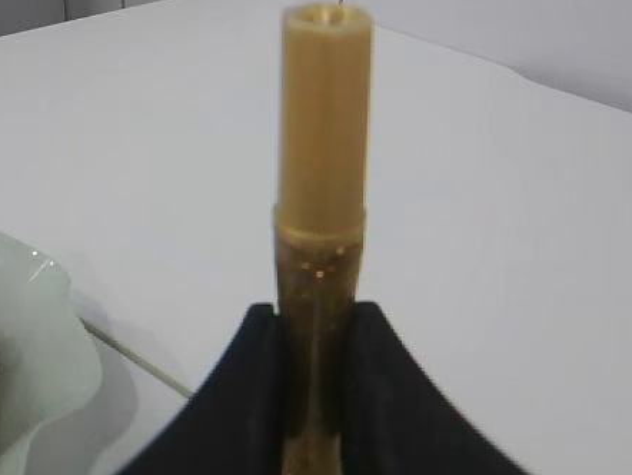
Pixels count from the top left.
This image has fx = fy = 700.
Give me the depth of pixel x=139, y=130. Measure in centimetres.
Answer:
About 57 cm from the camera.
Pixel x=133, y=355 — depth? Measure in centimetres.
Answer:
37 cm from the camera.
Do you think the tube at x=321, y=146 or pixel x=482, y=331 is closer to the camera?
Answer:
The tube at x=321, y=146.
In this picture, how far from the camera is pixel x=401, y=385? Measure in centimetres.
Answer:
About 9 cm.
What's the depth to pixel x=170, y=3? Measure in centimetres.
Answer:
86 cm.
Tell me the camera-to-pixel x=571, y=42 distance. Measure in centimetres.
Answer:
It's 75 cm away.
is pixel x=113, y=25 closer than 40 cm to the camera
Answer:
no
